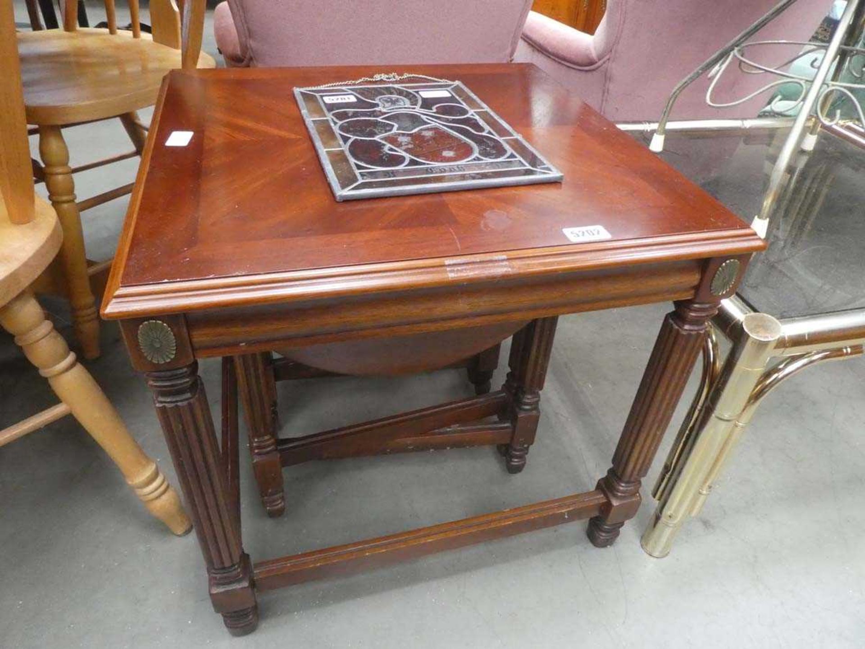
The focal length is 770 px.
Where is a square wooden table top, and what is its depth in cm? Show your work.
Position in the image: (408, 240)
Opposite edges: (133, 204), (746, 225)
Size in the image = √((746 - 133)² + (225 - 204)²) = 613 px
True size ≈ 59.5 cm
Depth = focal length · true size / size in the image = 770 · 59.5 / 613 = 74.7 cm
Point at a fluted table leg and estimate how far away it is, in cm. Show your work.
Position in the image: (650, 415)
Opposite edges: (598, 547), (695, 303)
Size in the image = √((695 - 598)² + (547 - 303)²) = 263 px
True size ≈ 32.2 cm
Depth = focal length · true size / size in the image = 770 · 32.2 / 263 = 94.3 cm
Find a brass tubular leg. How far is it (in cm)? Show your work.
Position in the image: (713, 427)
Opposite edges: (652, 555), (768, 317)
Size in the image = √((768 - 652)² + (555 - 317)²) = 265 px
True size ≈ 32.1 cm
Depth = focal length · true size / size in the image = 770 · 32.1 / 265 = 93.3 cm
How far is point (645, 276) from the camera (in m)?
0.766
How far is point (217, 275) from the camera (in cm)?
65.3
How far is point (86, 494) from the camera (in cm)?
116.5
